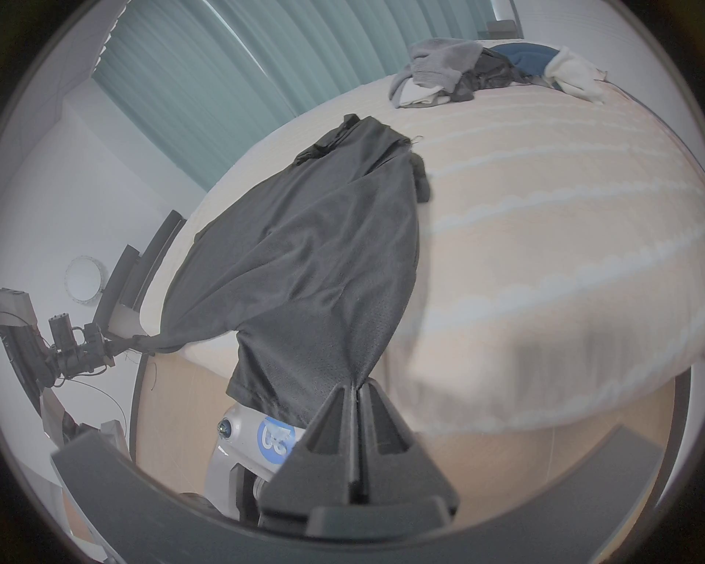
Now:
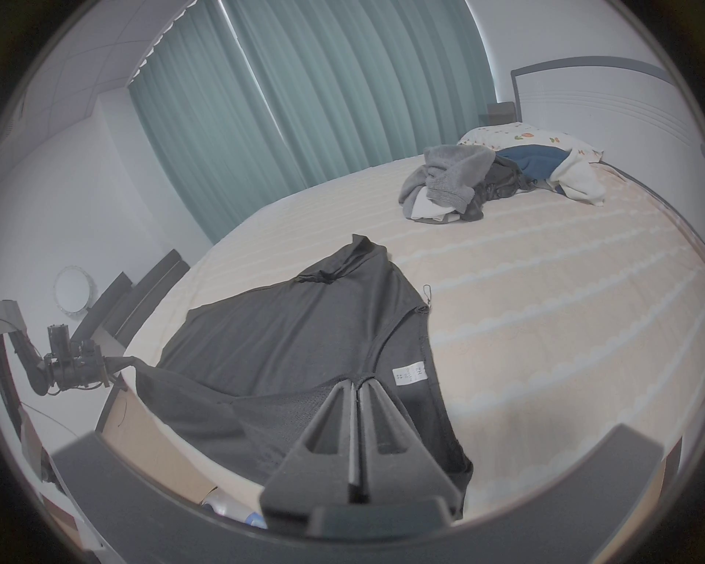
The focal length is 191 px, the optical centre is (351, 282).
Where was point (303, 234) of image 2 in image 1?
[295, 144]
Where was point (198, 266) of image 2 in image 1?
[198, 209]
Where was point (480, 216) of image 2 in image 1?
[471, 97]
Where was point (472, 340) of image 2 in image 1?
[462, 169]
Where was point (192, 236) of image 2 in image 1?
[189, 193]
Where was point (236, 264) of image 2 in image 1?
[234, 189]
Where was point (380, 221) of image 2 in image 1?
[371, 114]
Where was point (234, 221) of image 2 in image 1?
[228, 167]
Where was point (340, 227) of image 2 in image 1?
[332, 128]
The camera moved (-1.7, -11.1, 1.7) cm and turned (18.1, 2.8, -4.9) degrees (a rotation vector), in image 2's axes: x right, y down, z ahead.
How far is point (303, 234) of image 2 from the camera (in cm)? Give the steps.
Match in image 1: (295, 144)
Lens distortion: too large to triangulate
Estimated depth ≈ 58.1 cm
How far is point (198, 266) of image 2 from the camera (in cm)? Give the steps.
Match in image 1: (198, 209)
Lens distortion: too large to triangulate
Estimated depth ≈ 86.1 cm
